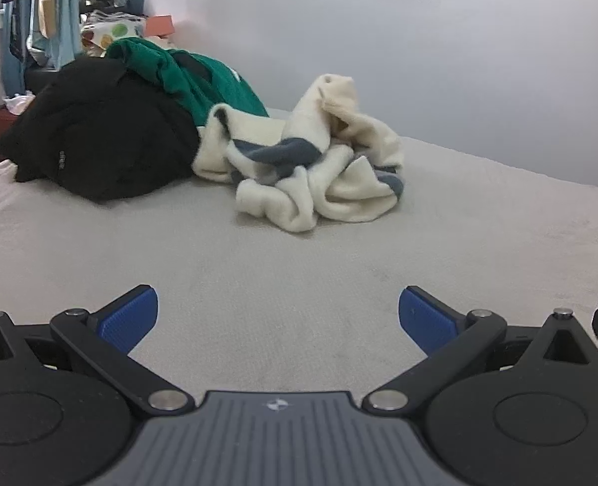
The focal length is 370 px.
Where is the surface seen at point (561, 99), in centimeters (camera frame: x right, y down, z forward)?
(132.8, -66.5, 140.5)

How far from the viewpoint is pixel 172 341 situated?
1.166 feet

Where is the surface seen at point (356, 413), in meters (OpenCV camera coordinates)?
(0.010, 0.030, 0.060)

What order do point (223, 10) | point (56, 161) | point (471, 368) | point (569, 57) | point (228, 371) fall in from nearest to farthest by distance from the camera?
point (471, 368) < point (228, 371) < point (56, 161) < point (569, 57) < point (223, 10)

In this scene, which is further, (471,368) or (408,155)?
(408,155)

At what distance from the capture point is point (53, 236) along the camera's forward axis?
457mm

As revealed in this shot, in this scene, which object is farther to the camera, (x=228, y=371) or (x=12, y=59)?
(x=12, y=59)

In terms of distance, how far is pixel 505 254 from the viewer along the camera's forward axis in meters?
0.542

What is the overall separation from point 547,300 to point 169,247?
1.790 ft

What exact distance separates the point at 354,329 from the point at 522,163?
5.653ft

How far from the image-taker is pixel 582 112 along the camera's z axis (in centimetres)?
138.9

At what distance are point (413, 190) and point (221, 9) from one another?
164.7 cm

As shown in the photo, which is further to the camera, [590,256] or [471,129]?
[471,129]

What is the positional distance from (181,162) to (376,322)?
40.6 centimetres

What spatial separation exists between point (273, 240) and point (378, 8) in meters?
1.522

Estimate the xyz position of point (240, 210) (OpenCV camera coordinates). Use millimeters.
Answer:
(-86, -47, 539)

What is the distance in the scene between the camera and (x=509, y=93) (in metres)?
1.489

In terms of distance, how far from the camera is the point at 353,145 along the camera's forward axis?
627 millimetres

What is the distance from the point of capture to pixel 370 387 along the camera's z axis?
33.7 centimetres

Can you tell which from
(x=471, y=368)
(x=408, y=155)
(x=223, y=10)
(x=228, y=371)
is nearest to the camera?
(x=471, y=368)

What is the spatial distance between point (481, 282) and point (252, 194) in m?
0.353

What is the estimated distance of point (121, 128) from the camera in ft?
1.703

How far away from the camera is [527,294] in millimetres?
461
